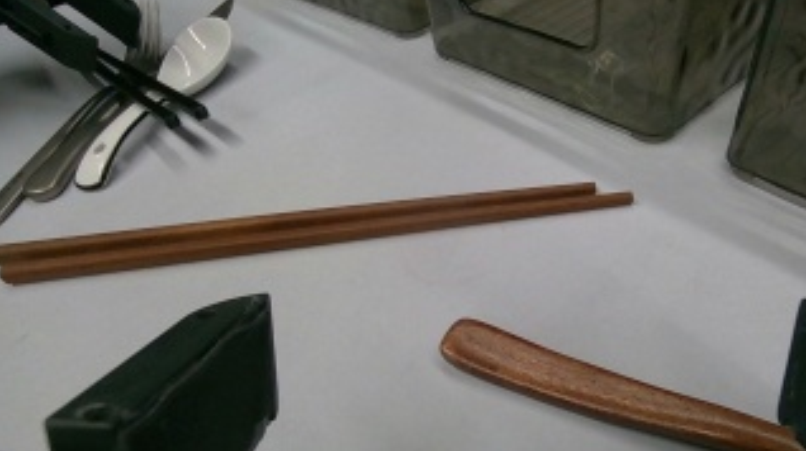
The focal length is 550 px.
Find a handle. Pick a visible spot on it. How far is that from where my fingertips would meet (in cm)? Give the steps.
Where the fingertips would meet: pixel (514, 305), depth ≈ 11.2 cm
Handle: pixel (500, 355), depth ≈ 16.3 cm
Forward = object depth − fingertip depth = 16.3 − 11.2 = 5.1 cm
Right of the fingertips ≈ 0.0 cm
Down from the fingertips ≈ 1.8 cm
Total distance = √(forward² + right² + down²) = √(5.1² + 0.0² + 1.8²) = 5.4 cm
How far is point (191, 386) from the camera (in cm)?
6.2
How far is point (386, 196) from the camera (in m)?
0.229
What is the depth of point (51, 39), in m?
0.271
